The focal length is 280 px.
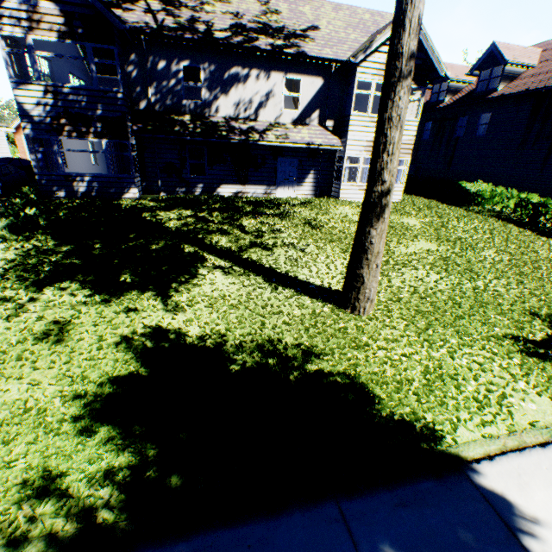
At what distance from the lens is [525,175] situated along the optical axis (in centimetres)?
1820

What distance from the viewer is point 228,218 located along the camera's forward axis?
11750mm

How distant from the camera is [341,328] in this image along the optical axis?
615 cm

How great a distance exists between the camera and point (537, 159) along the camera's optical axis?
17.5 meters

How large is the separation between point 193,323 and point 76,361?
209 cm

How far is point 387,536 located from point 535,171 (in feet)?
76.5

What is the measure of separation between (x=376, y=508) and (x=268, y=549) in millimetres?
1295

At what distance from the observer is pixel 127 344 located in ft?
17.1

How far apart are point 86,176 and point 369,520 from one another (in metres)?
15.8

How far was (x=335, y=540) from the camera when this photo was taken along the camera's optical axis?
9.50 feet

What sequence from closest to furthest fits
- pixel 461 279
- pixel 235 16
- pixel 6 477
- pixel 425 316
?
pixel 6 477 → pixel 425 316 → pixel 461 279 → pixel 235 16

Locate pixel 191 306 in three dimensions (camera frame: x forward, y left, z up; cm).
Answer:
(633, 193, -70)

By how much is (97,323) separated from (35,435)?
2.35 m

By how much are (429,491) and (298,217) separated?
1068cm

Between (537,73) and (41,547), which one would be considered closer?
(41,547)

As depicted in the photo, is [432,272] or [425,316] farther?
[432,272]

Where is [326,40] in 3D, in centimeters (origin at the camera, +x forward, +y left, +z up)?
(1488, -272, 1271)

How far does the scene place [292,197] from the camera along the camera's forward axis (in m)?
16.7

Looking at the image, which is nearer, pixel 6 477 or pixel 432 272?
pixel 6 477

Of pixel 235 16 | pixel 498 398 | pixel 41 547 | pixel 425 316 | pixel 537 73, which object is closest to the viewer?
pixel 41 547

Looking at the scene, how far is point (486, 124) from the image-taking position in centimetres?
2058

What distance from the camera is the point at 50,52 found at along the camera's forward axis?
1479 centimetres

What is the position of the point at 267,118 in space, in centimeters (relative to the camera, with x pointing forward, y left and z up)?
(1470, 44, 838)
